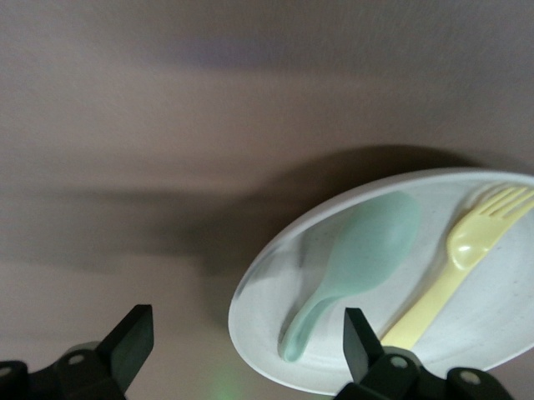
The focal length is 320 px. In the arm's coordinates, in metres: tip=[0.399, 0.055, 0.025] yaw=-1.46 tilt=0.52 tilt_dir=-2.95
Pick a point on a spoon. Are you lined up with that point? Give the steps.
Spoon: at (375, 239)
Going straight down, the gripper lands at: (249, 296)
Gap right in the picture ≈ 0.061 m
Gap up in the picture ≈ 0.047 m
Picture right, in the arm's axes = (cos(yaw), sin(yaw)) = (cos(-1.46), sin(-1.46)) = (0.111, -0.994)
Picture up, in the arm's axes = (-sin(yaw), cos(yaw)) = (0.994, 0.111)
Move = gap right × picture right + gap up × picture up = 0.061 × (0.111, -0.994) + 0.047 × (0.994, 0.111) = (0.053, -0.055) m
Target = tip + move = (0.399, 0.055) + (0.053, -0.055) = (0.452, 0.000) m
Length of the move = √(0.053² + (-0.055)²) = 0.076 m
Lined up (within 0.02 m)? 0.076 ≥ 0.02, so no
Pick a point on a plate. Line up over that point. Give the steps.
Plate: at (482, 328)
Going straight down, the gripper lands at: (249, 296)
Gap right in the picture ≈ 0.160 m
Gap up in the picture ≈ -0.057 m
Picture right, in the arm's axes = (cos(yaw), sin(yaw)) = (cos(-1.46), sin(-1.46)) = (0.111, -0.994)
Picture up, in the arm's axes = (-sin(yaw), cos(yaw)) = (0.994, 0.111)
Move = gap right × picture right + gap up × picture up = 0.160 × (0.111, -0.994) + (-0.057) × (0.994, 0.111) = (-0.039, -0.165) m
Target = tip + move = (0.399, 0.055) + (-0.039, -0.165) = (0.360, -0.110) m
Length of the move = √((-0.039)² + (-0.165)²) = 0.170 m
Already lined up (within 0.02 m)? 0.170 ≥ 0.02, so no
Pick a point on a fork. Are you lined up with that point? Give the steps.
Fork: at (471, 237)
Going straight down, the gripper lands at: (249, 296)
Gap right in the picture ≈ 0.117 m
Gap up in the picture ≈ 0.033 m
Picture right, in the arm's axes = (cos(yaw), sin(yaw)) = (cos(-1.46), sin(-1.46)) = (0.111, -0.994)
Picture up, in the arm's axes = (-sin(yaw), cos(yaw)) = (0.994, 0.111)
Move = gap right × picture right + gap up × picture up = 0.117 × (0.111, -0.994) + 0.033 × (0.994, 0.111) = (0.046, -0.113) m
Target = tip + move = (0.399, 0.055) + (0.046, -0.113) = (0.445, -0.058) m
Length of the move = √(0.046² + (-0.113)²) = 0.122 m
Lined up (within 0.02 m)? 0.122 ≥ 0.02, so no
